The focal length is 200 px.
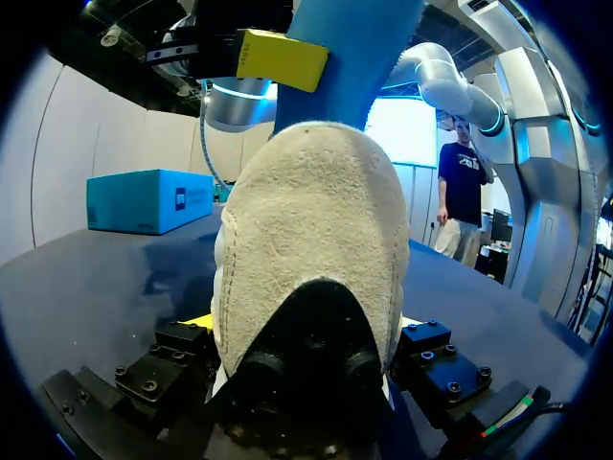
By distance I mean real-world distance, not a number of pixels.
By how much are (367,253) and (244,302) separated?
0.041 meters

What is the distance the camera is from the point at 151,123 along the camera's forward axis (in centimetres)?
166.8

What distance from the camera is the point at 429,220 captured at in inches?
83.96

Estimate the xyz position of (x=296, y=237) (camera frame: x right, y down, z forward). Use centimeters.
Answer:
(-0.2, 0.1, 6.0)

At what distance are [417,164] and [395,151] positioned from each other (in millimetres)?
216

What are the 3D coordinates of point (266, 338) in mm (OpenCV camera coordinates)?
(-11, 30, 53)

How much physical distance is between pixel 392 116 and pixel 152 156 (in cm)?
263.5

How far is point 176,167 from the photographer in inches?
86.72

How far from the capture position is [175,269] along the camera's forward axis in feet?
0.723

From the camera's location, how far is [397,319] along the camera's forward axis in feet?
0.207

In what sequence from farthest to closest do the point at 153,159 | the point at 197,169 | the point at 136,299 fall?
the point at 197,169
the point at 153,159
the point at 136,299

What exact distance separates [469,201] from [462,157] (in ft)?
1.130

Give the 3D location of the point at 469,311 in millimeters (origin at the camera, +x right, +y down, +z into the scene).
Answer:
(188, 88, 160)

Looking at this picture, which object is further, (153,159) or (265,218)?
(153,159)

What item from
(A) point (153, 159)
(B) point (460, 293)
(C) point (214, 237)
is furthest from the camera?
(A) point (153, 159)

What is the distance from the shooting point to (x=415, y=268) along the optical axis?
302mm

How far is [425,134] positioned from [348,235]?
5.726ft

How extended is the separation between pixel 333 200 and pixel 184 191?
1.693 ft

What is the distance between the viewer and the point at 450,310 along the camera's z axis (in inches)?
6.64

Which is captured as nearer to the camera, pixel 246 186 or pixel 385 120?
pixel 246 186

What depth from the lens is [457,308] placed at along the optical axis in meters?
0.172

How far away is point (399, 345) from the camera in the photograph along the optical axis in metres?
0.069

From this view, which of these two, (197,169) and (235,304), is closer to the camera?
(235,304)
